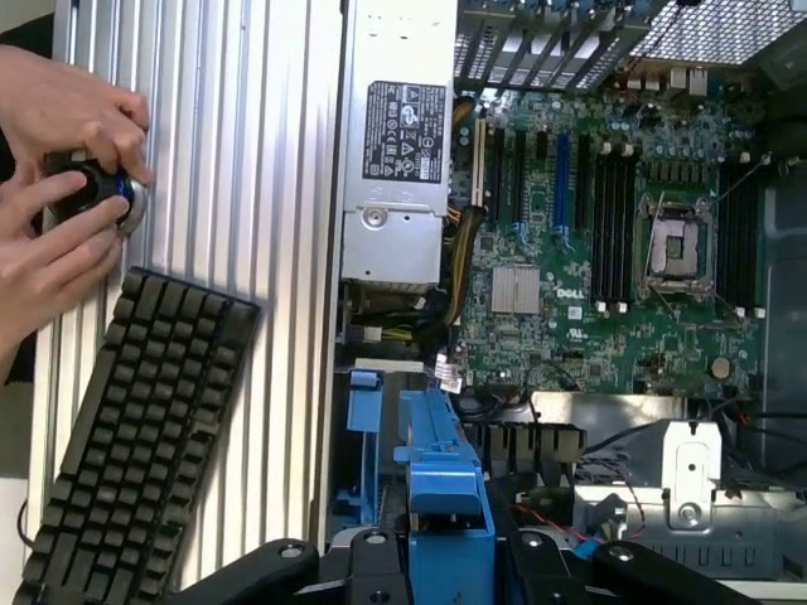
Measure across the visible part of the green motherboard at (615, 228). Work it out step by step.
Actual size ~ 28.8 cm
Edges: (607, 392), (622, 93)
Size in the image = sqrt((622 - 607)**2 + (392 - 93)**2) = 299 px
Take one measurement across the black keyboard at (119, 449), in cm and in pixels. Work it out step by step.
Actual size ~ 12.3 cm
Edges: (72, 433), (201, 477)
Size in the image = sqrt((201 - 72)**2 + (477 - 433)**2) = 136 px
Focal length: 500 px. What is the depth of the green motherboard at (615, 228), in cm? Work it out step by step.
Depth = focal length * actual size / size in the image = 500 * 28.8 / 299 = 48.2 cm
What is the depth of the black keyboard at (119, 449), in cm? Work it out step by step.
Depth = focal length * actual size / size in the image = 500 * 12.3 / 136 = 45.2 cm
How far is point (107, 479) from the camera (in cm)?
44.6
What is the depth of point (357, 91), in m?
0.318
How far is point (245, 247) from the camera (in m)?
0.483
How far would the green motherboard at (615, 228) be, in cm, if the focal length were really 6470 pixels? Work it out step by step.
Depth = focal length * actual size / size in the image = 6470 * 28.8 / 299 = 623.2 cm
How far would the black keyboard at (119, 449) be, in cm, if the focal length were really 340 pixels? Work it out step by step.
Depth = focal length * actual size / size in the image = 340 * 12.3 / 136 = 30.8 cm
